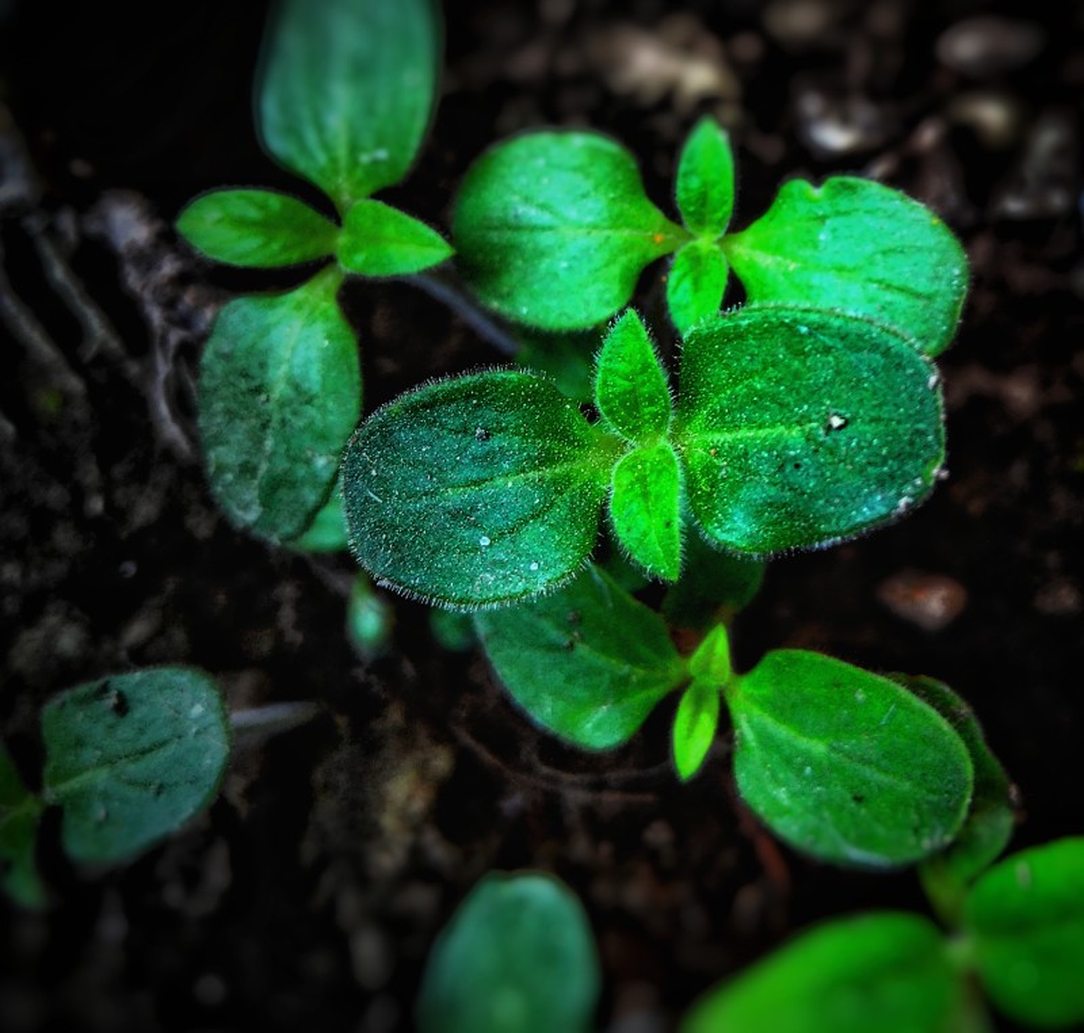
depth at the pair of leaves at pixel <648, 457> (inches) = 4.3
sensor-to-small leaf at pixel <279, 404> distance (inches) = 4.6
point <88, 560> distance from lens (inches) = 4.8
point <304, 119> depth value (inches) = 4.6
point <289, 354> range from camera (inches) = 4.6
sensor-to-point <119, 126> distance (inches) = 5.0
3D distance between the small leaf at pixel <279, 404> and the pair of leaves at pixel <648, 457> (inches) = 1.2
